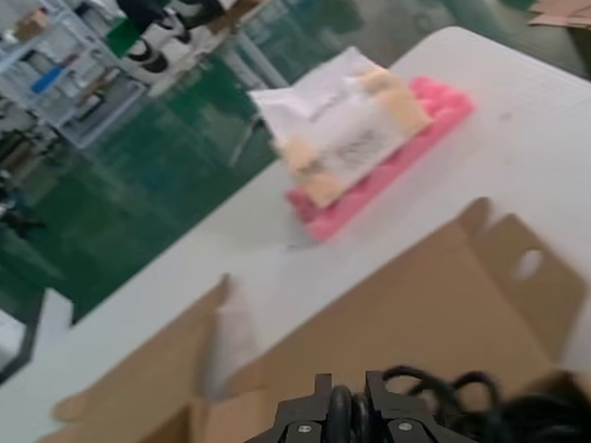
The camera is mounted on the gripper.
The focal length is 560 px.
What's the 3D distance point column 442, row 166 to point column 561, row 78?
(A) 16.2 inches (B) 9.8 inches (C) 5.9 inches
C
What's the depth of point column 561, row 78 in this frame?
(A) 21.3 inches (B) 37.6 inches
A
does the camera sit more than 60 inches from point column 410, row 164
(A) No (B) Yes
A
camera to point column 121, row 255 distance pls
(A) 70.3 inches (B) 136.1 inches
B
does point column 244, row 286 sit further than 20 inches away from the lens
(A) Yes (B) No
A
